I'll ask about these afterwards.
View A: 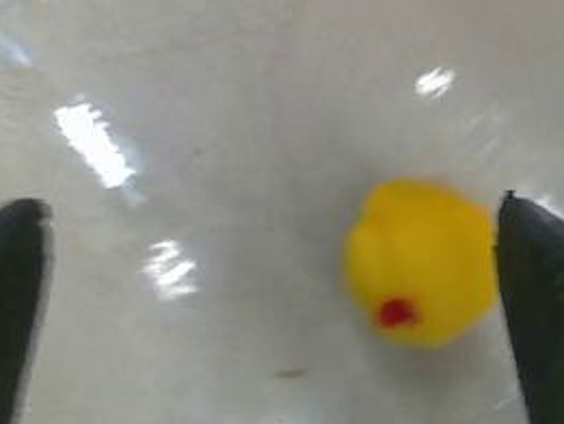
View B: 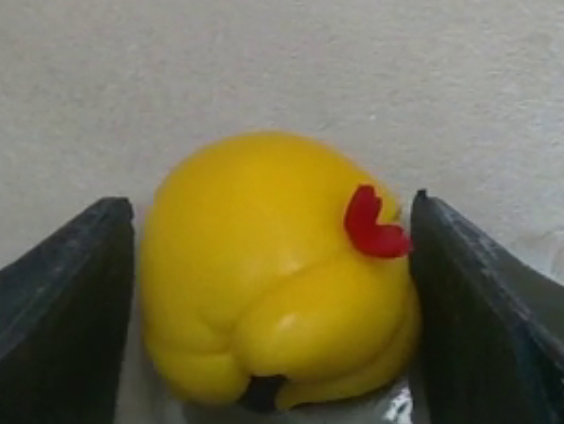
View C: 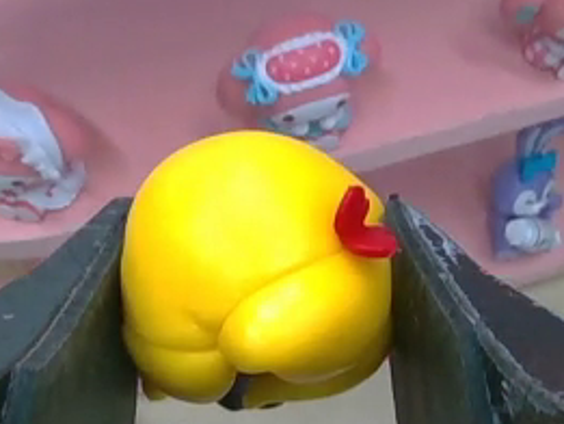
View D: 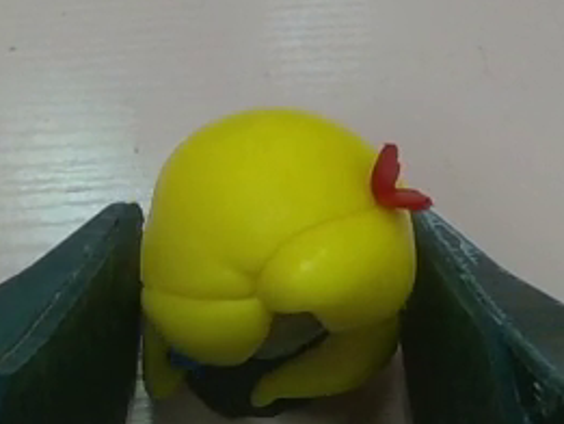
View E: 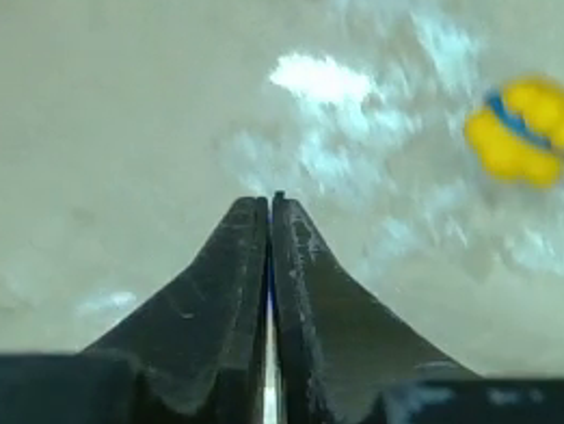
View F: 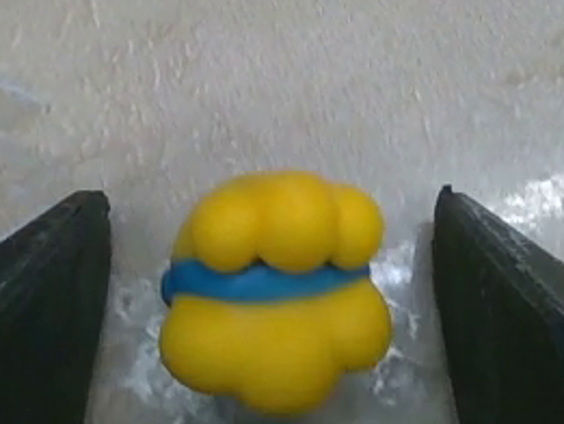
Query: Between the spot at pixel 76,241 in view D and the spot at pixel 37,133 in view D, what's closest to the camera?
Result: The spot at pixel 76,241 in view D.
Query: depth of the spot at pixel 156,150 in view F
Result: 16 centimeters.
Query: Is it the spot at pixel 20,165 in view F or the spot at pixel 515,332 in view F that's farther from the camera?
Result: The spot at pixel 20,165 in view F.
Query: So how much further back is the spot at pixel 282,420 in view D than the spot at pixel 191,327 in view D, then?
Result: 4 centimeters.
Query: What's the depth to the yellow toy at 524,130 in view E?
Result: 23 centimeters.
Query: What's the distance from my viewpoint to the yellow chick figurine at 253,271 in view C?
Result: 10 centimeters.
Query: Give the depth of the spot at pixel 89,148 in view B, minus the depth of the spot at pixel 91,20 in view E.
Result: -16 centimeters.
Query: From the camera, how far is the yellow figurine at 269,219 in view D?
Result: 10 centimeters.
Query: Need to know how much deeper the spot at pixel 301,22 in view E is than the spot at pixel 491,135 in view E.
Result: 7 centimeters.
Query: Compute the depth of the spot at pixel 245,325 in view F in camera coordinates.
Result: 10 centimeters.
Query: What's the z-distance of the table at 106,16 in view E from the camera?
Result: 32 centimeters.
